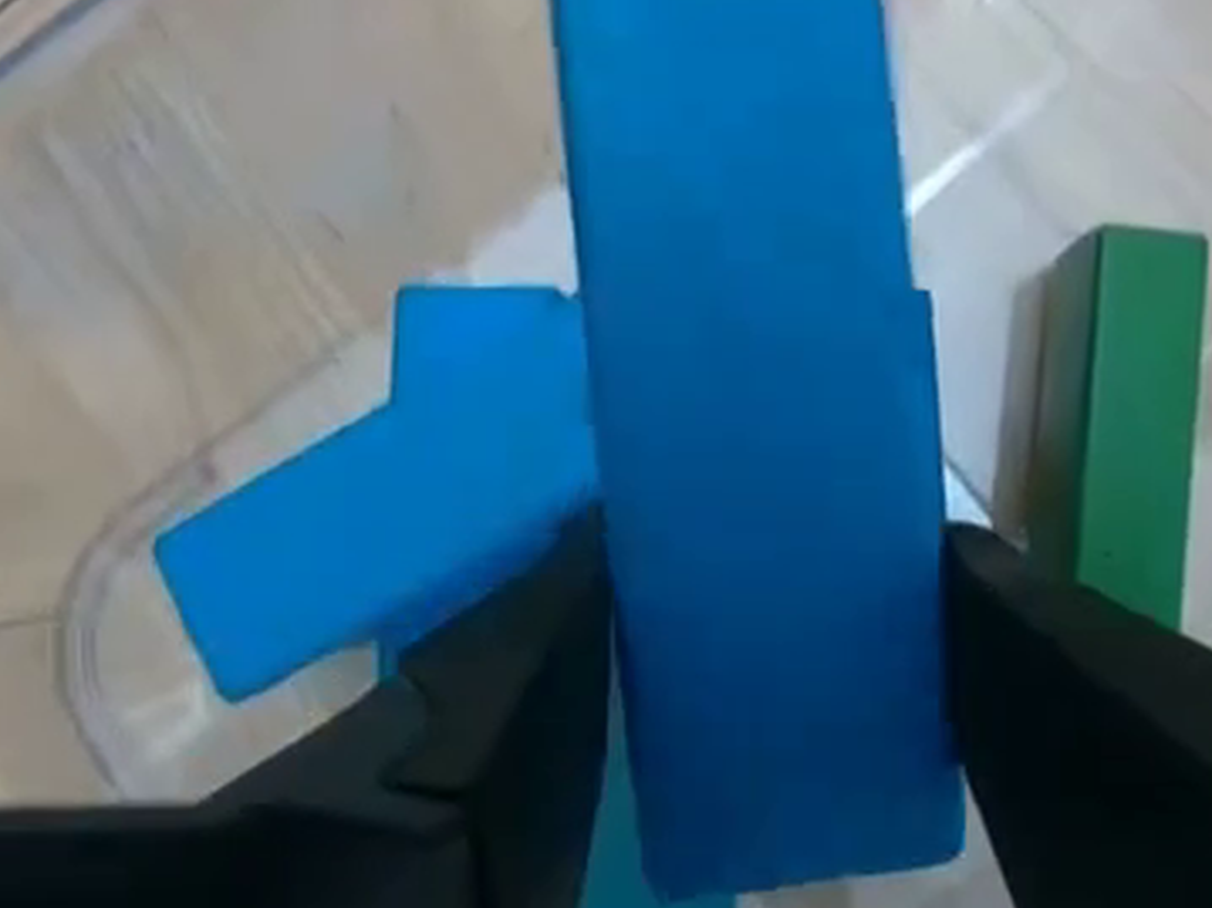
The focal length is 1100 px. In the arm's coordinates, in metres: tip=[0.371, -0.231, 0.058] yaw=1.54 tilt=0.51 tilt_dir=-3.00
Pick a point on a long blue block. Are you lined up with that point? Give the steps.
Long blue block: pixel (737, 352)
Spot straight below the gripper: (780, 576)
Offset right in the image ~ -0.003 m
Offset up in the image ~ 0.019 m
Image right, in the arm's axes = (cos(yaw), sin(yaw)) = (cos(1.54), sin(1.54)) = (0.031, 1.000)
Image up, in the arm's axes = (-sin(yaw), cos(yaw)) = (-1.000, 0.031)
Move = offset right * image right + offset up * image up = -0.003 * (0.031, 1.000) + 0.019 * (-1.000, 0.031) = (-0.019, -0.002) m
New position = tip + move = (0.371, -0.231) + (-0.019, -0.002) = (0.352, -0.233) m
Length of the move = sqrt((-0.019)**2 + (-0.002)**2) = 0.019 m
Lined up (within 0.02 m)? 0.019 < 0.02, so yes
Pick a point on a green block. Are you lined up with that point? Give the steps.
Green block: pixel (1125, 420)
Spot straight below the gripper: (780, 576)
Offset right in the image ~ 0.045 m
Offset up in the image ~ 0.019 m
Image right, in the arm's axes = (cos(yaw), sin(yaw)) = (cos(1.54), sin(1.54)) = (0.031, 1.000)
Image up, in the arm's axes = (-sin(yaw), cos(yaw)) = (-1.000, 0.031)
Move = offset right * image right + offset up * image up = 0.045 * (0.031, 1.000) + 0.019 * (-1.000, 0.031) = (-0.018, 0.046) m
New position = tip + move = (0.371, -0.231) + (-0.018, 0.046) = (0.353, -0.185) m
Length of the move = sqrt((-0.018)**2 + 0.046**2) = 0.049 m
Lined up (within 0.02 m)? 0.049 >= 0.02, so no
